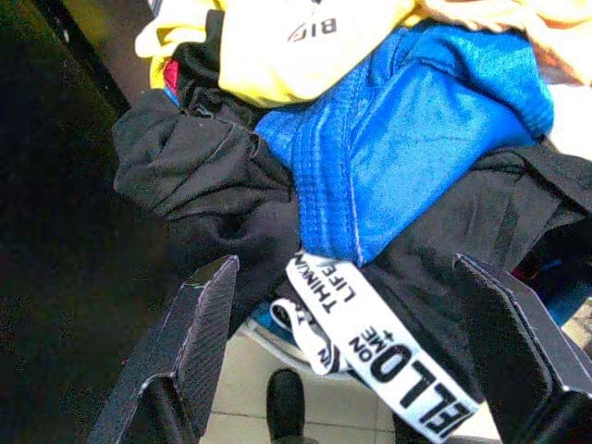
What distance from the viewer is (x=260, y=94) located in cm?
20.5

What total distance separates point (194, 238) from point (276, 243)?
41 millimetres

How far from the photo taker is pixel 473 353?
0.316 feet

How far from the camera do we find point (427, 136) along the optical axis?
0.629 ft

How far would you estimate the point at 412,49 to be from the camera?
19.9cm

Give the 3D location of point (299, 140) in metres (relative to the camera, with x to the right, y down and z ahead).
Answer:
(-0.001, -0.045, 0.206)

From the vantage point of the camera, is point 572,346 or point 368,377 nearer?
point 572,346

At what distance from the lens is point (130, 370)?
6.7cm

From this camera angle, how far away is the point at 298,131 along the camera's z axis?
20.8 centimetres

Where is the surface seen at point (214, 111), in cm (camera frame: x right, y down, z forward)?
(-4.9, -6.3, 21.4)

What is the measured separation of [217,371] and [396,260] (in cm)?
12.3

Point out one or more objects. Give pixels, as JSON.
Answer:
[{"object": "white band printed HELLO", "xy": [388, 356]}]

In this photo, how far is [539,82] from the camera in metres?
0.195

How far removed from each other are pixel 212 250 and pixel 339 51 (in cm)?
12.5

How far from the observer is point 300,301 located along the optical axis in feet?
0.642

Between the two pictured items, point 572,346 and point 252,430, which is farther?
point 252,430

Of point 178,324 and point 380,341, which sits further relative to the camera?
point 380,341

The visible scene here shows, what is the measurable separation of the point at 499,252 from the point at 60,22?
28.2 cm
